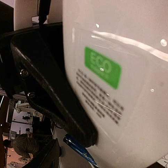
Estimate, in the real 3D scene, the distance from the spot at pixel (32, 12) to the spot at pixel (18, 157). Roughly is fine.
About 3.6 m apart.
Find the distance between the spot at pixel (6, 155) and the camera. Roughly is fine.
That's 2.4 m.
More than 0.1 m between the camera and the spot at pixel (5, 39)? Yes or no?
no
